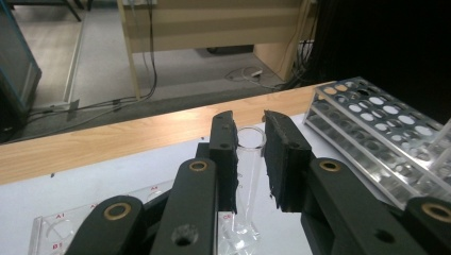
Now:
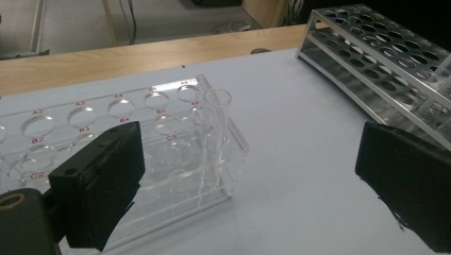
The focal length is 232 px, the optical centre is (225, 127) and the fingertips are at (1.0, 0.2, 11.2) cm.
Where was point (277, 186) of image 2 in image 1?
out of view
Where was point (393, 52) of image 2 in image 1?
[387, 127]
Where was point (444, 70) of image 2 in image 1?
[436, 146]
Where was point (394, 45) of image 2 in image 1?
[388, 120]
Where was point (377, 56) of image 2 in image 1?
[372, 132]
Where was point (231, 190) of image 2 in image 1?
out of view
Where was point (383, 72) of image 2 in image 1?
[380, 145]
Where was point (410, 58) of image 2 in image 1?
[403, 134]
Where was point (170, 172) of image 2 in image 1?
out of view
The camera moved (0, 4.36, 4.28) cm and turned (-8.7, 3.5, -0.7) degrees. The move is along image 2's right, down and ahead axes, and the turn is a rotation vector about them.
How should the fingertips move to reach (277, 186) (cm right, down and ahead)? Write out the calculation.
In image 1: out of view, so can't triangulate
Depth: about 21.2 cm
Right of the camera = (x - centre x) * depth / focal length = (277 - 225) * 21.2 / 232 = 4.8 cm
Down from the camera = (y - centre y) * depth / focal length = (186 - 127) * 21.2 / 232 = 5.4 cm
Offset = (right, down, depth) - fingertips = (4.8, 5.4, 21.2) - (1.0, 0.2, 11.2) = (3.8, 5.2, 10.0) cm
Is that point where the fingertips would close? no
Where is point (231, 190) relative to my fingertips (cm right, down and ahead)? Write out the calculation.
In image 1: out of view, so can't triangulate
Depth: about 19.3 cm
Right of the camera = (x - centre x) * depth / focal length = (231 - 225) * 19.3 / 232 = 0.5 cm
Down from the camera = (y - centre y) * depth / focal length = (190 - 127) * 19.3 / 232 = 5.2 cm
Offset = (right, down, depth) - fingertips = (0.5, 5.2, 19.3) - (1.0, 0.2, 11.2) = (-0.5, 5.0, 8.1) cm
Is that point where the fingertips would close? no
